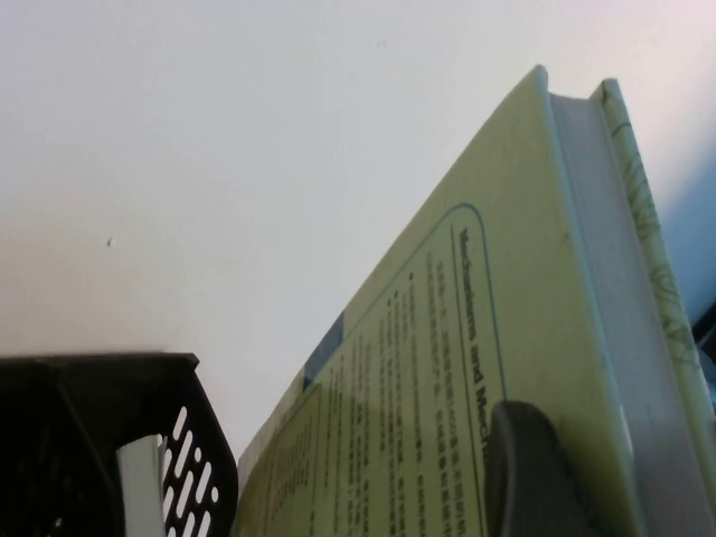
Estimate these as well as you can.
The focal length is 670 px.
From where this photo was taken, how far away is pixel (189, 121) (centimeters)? 35.4 centimeters.
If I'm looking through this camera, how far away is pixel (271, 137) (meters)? 0.387 meters.
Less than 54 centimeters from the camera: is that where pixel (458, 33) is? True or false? True.
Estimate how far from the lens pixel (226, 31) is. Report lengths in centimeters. 33.7 centimeters.
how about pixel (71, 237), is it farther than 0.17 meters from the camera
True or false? True.
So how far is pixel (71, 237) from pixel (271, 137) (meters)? 0.121 meters.
